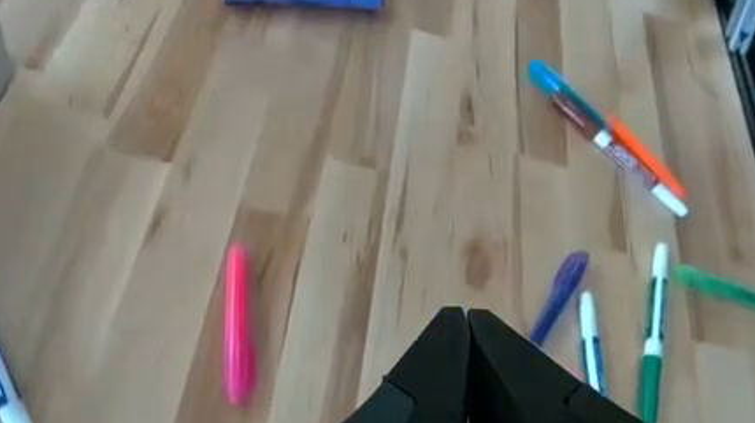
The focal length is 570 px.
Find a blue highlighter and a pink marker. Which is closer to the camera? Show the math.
Blue highlighter: pixel (568, 278), depth: about 37.1 cm
Pink marker: pixel (236, 315), depth: about 30.2 cm
Depths: 30.2 < 37.1
Answer: pink marker
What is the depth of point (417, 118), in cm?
40.9
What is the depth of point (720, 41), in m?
0.57
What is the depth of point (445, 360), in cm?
8.1
